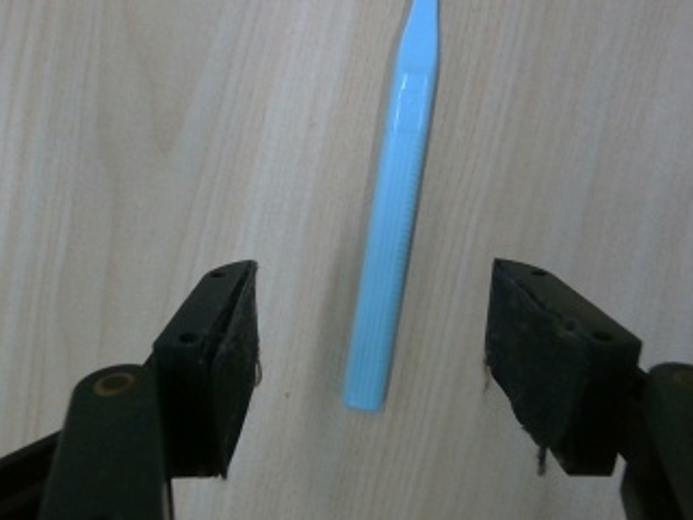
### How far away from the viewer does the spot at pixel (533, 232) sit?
about 145 millimeters

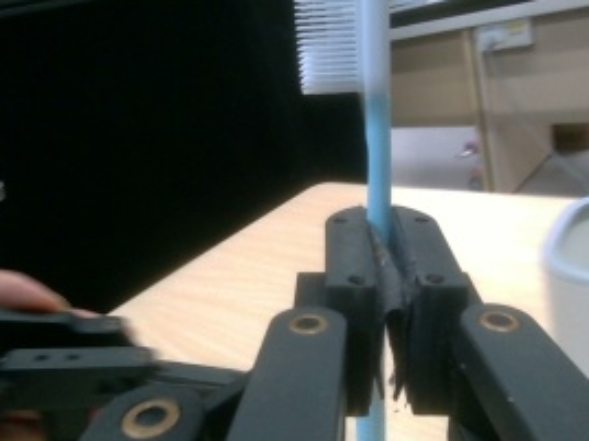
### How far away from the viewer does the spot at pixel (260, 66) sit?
about 1477 millimeters

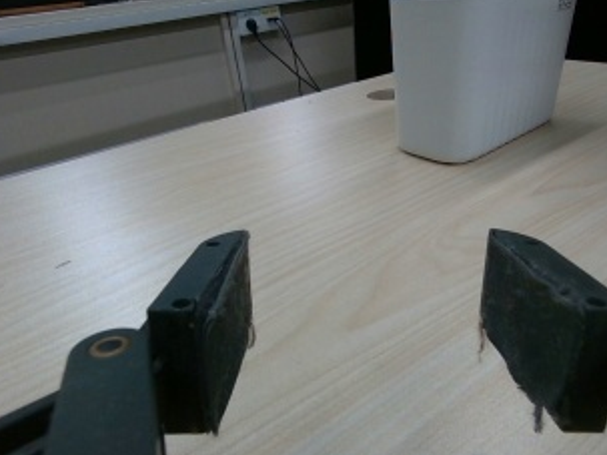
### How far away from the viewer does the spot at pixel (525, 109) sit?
about 326 millimeters

